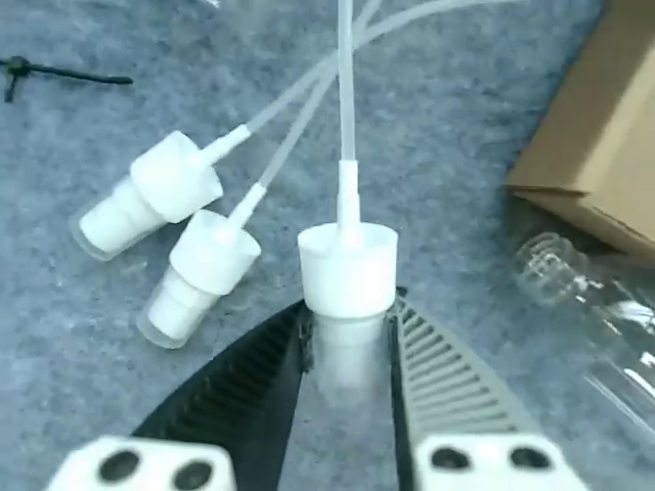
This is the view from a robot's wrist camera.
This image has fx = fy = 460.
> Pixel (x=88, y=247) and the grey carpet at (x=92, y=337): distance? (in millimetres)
31 mm
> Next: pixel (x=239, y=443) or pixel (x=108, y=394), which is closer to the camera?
pixel (x=239, y=443)
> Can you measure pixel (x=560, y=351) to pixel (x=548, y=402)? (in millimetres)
19 mm
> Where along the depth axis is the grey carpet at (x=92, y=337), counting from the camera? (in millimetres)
157 mm
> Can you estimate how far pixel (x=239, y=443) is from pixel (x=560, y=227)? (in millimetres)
123 mm
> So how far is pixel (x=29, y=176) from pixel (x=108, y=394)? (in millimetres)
77 mm
